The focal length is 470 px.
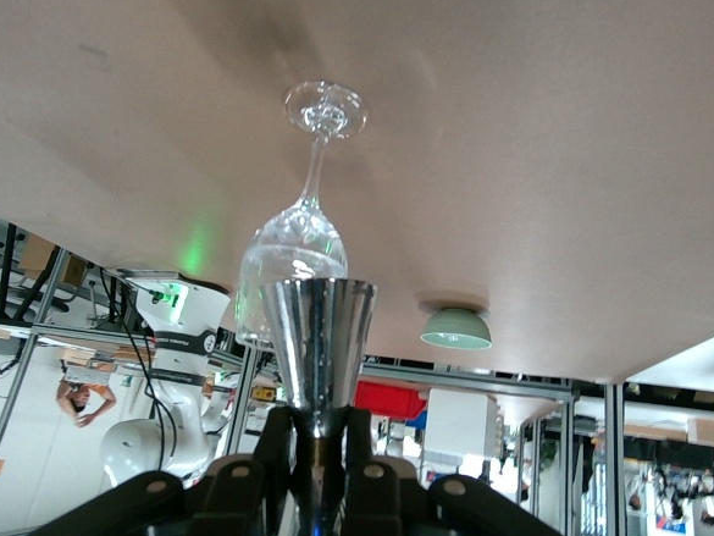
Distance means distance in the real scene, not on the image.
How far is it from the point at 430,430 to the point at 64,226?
183.6 cm

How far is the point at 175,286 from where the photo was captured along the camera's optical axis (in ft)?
3.226

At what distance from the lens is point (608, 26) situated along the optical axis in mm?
277

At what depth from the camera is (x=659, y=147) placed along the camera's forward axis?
373mm

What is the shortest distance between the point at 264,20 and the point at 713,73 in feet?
0.940

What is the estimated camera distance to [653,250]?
1.789ft

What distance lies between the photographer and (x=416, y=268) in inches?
28.44

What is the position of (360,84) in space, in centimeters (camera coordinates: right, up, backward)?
(0.3, 13.7, -35.4)

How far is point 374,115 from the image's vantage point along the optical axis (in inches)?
15.23

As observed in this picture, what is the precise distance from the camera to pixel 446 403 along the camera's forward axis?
221.6cm

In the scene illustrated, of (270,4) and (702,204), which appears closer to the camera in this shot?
(270,4)

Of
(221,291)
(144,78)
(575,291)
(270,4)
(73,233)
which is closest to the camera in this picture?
(270,4)

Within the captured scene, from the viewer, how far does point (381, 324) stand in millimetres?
1135

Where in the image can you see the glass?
(295, 242)

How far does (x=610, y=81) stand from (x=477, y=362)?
1218 millimetres

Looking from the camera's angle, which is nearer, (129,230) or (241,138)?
(241,138)

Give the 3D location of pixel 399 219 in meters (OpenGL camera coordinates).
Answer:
(0.050, 0.058, -0.564)

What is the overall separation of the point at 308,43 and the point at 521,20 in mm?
137
